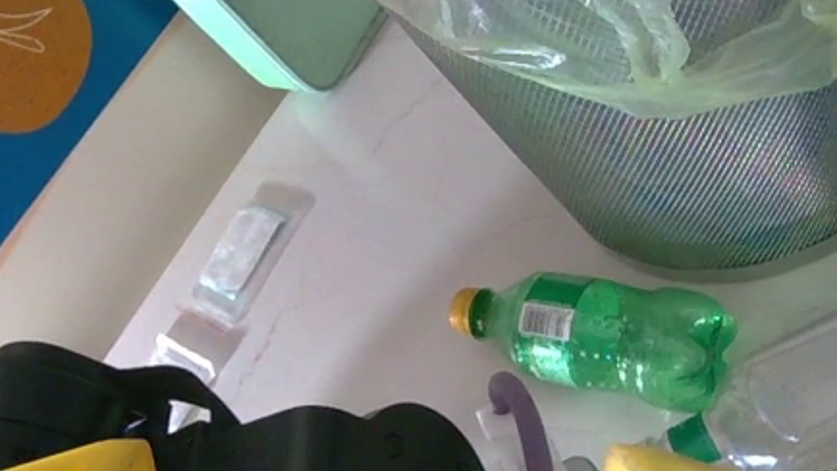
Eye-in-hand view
To fit around the green bottle at pixel (577, 332), the fingers should spread 5.7 centimeters.
The overall length of the green bottle at pixel (577, 332) works out to 15.6 centimeters.
